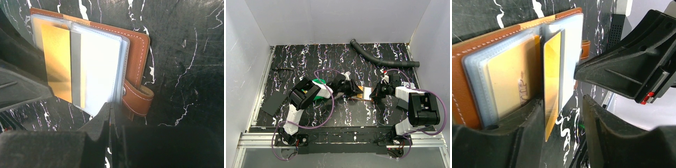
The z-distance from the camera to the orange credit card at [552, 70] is 13 centimetres.
